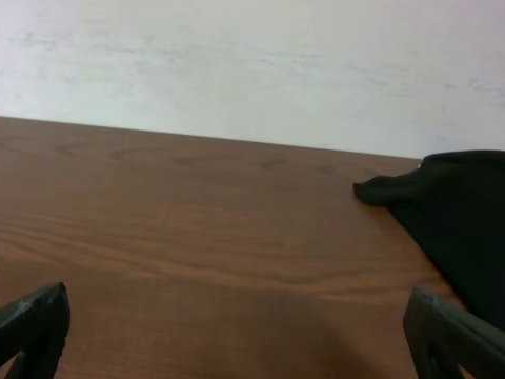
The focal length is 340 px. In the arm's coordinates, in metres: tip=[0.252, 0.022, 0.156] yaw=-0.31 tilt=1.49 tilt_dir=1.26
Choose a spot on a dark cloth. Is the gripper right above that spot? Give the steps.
Dark cloth: at (484, 204)
Where the gripper would land: below the image
Error right in the image ≈ 0.265 m
Error up in the image ≈ 0.240 m
Image right, in the arm's axes = (cos(yaw), sin(yaw)) = (cos(-0.31), sin(-0.31)) = (0.952, -0.305)
Image up, in the arm's axes = (-sin(yaw), cos(yaw)) = (0.305, 0.952)
Move = error right × image right + error up × image up = 0.265 × (0.952, -0.305) + 0.240 × (0.305, 0.952) = (0.325, 0.148) m
Goal = tip + move = (0.252, 0.022) + (0.325, 0.148) = (0.577, 0.170) m
Distance to move = √(0.325² + 0.148²) = 0.357 m
Lined up (within 0.02 m)? 0.357 ≥ 0.02, so no
